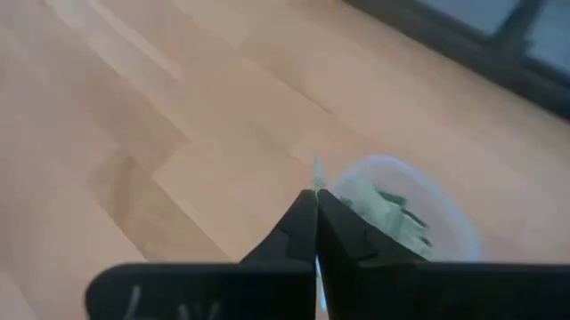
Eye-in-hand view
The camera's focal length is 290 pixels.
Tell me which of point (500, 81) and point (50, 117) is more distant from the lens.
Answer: Point (50, 117)
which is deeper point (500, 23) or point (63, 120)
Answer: Point (63, 120)
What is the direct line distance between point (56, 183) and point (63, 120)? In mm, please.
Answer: 63 mm
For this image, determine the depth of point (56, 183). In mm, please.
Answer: 255 mm
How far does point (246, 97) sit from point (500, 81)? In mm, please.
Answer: 199 mm
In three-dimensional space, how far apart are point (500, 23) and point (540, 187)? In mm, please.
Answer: 124 mm
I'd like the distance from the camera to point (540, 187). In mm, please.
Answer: 195 mm
